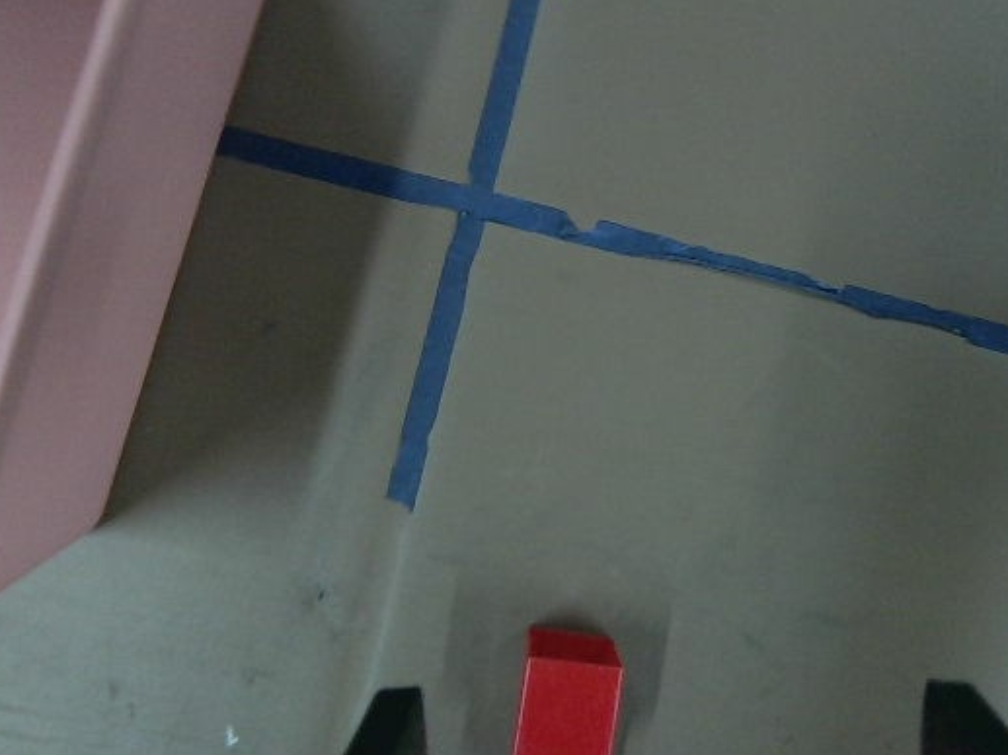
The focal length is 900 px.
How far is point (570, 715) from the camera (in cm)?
28.7
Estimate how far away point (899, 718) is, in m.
0.331
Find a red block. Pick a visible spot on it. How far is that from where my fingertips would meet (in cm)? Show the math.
Where the fingertips would meet: pixel (671, 719), depth ≈ 16.0 cm
Red block: pixel (574, 674), depth ≈ 28.8 cm
Ahead = object depth − fingertip depth = 28.8 − 16.0 = 12.8 cm
Right of the fingertips ≈ -2.2 cm
Down from the fingertips ≈ 3.4 cm
Distance = √(ahead² + right² + down²) = √(12.8² + (-2.2)² + 3.4²) = 13.4 cm
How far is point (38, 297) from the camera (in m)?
0.189
